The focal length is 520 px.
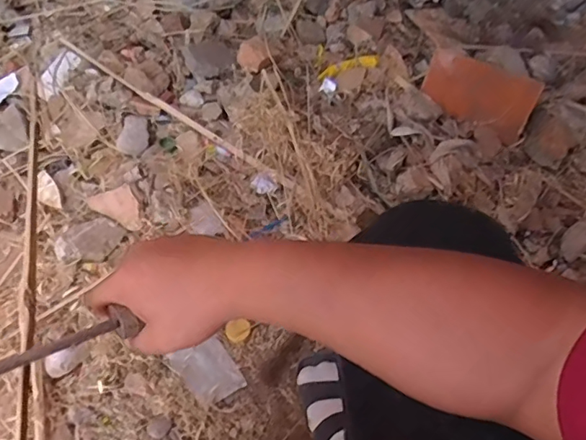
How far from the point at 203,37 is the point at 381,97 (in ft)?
1.26

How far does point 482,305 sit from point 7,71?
105.3 cm

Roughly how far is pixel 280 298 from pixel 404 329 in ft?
0.28

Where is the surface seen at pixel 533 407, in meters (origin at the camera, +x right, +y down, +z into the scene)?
(0.152, 0.119, 0.326)

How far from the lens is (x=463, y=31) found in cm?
115.5

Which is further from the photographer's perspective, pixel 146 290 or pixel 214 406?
pixel 214 406

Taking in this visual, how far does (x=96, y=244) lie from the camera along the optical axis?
32.45 inches

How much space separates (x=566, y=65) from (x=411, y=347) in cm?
99.3

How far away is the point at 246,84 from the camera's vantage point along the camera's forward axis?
0.96 m

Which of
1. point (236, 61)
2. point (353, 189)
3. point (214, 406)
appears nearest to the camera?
point (214, 406)

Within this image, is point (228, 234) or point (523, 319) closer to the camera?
point (523, 319)

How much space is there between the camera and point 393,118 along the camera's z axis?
947 millimetres

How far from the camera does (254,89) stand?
958 mm

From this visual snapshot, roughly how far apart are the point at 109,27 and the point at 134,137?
0.30 m

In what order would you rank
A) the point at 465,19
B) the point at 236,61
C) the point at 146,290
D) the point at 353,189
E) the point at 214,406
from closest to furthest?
the point at 146,290 < the point at 214,406 < the point at 353,189 < the point at 236,61 < the point at 465,19

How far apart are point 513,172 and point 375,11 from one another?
0.49m

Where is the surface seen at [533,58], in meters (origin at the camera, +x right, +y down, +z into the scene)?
(0.484, -0.326, 1.040)

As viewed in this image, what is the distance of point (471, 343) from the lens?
0.32 m

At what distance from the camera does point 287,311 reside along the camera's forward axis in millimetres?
355

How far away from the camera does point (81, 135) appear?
36.90 inches

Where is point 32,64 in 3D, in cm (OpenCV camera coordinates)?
(-50.8, -30.2, 100.5)

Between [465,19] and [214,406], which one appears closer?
[214,406]

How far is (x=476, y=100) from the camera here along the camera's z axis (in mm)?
942
